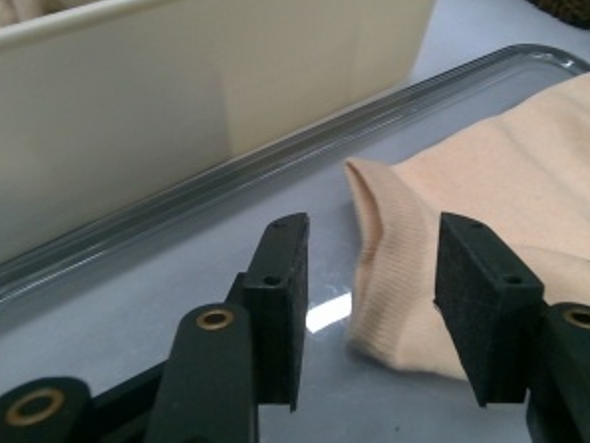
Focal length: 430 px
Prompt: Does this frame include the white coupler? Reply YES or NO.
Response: NO

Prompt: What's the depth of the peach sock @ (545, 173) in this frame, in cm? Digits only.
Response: 16.3

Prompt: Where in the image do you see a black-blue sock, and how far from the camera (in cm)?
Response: not found

